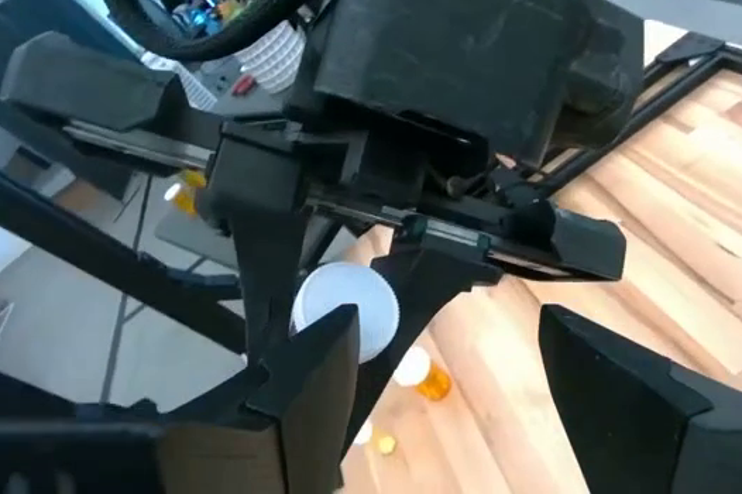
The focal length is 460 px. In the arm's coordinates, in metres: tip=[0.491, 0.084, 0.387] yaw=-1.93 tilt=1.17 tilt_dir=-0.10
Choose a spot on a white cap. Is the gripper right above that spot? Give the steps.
White cap: at (344, 282)
Where the gripper would land: below the picture
Offset right in the picture ≈ -0.024 m
Offset up in the picture ≈ 0.013 m
Picture right, in the arm's axes = (cos(yaw), sin(yaw)) = (cos(-1.93), sin(-1.93)) = (-0.352, -0.936)
Picture up, in the arm's axes = (-sin(yaw), cos(yaw)) = (0.936, -0.352)
Move = offset right * picture right + offset up * picture up = -0.024 * (-0.352, -0.936) + 0.013 * (0.936, -0.352) = (0.021, 0.018) m
New position = tip + move = (0.491, 0.084) + (0.021, 0.018) = (0.512, 0.102) m
Distance to move = sqrt(0.021^2 + 0.018^2) = 0.028 m
Lined up (within 0.02 m)? 0.028 >= 0.02, so no
